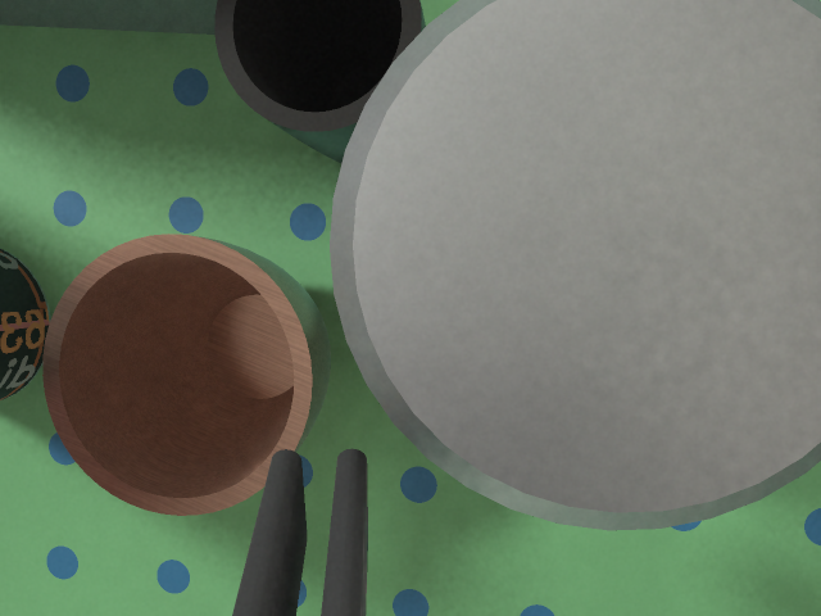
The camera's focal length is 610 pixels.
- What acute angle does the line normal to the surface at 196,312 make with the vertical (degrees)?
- ~67 degrees
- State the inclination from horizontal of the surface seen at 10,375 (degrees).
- ~90 degrees
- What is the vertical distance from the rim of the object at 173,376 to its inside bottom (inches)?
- ~2.1 inches
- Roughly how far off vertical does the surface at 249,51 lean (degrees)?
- ~0 degrees
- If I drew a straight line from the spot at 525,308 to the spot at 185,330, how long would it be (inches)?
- ~5.4 inches
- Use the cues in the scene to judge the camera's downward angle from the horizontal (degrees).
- ~82 degrees
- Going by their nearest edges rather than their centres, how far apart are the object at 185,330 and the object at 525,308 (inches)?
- ~0.8 inches
